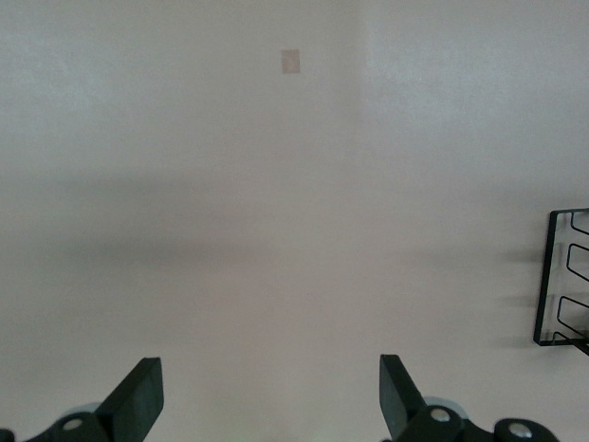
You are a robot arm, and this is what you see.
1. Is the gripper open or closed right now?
Open
2. I want the one farther from the camera, the holder at [568, 276] or pixel [275, 31]. Answer in a sentence.
Of the holder at [568, 276] and pixel [275, 31], the one farther from the camera is the holder at [568, 276].
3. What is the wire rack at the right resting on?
A pale, smooth surface
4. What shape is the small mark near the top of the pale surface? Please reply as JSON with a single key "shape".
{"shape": "rectangle"}
5. what depth is pixel [365, 78] at
Answer in a sentence.
In this image, the depth of pixel [365, 78] is roughly 19.4 inches.
6. Could you estimate how far pixel [218, 123] is from the camera? Answer in a sentence.
The z-distance from the camera to pixel [218, 123] is 19.8 inches.
